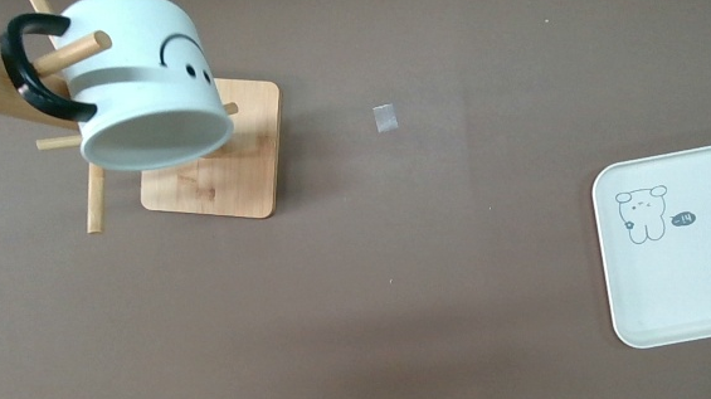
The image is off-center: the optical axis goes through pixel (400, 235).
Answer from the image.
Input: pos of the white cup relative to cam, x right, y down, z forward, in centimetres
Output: (-15.4, -8.0, 29.5)
